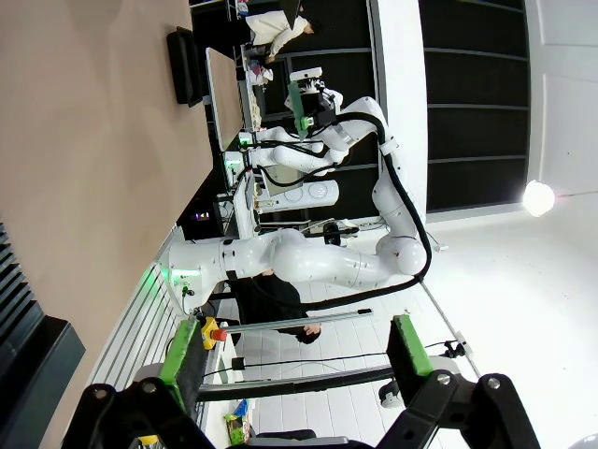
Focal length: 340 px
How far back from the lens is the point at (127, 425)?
3.6in

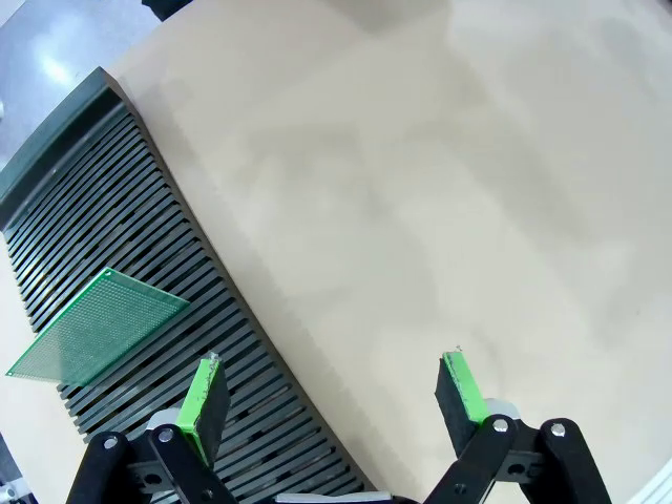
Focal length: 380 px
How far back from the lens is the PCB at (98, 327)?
7.7in

